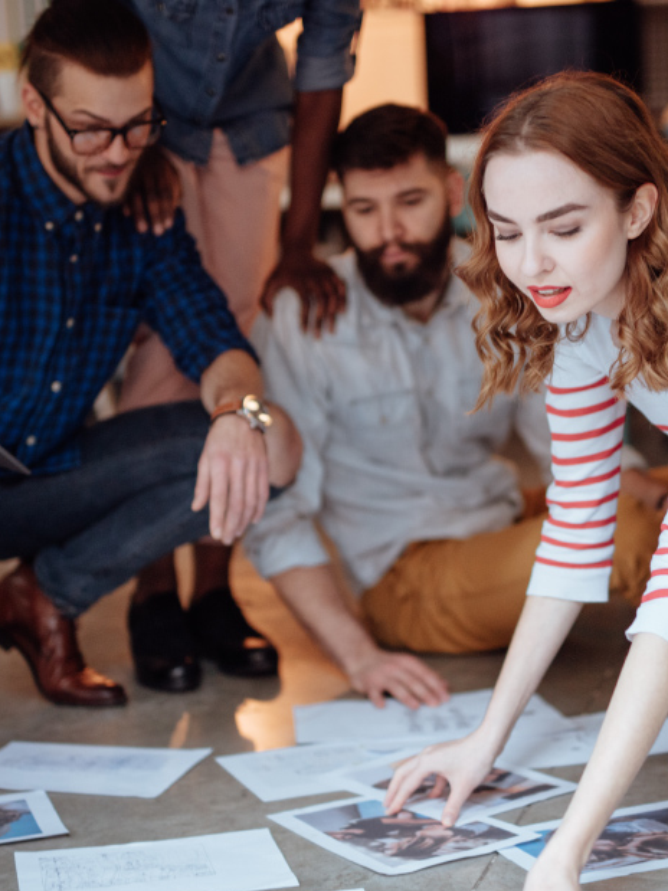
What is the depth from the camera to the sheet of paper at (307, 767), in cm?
181.5
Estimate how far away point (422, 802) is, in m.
1.681
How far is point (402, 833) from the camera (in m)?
1.556
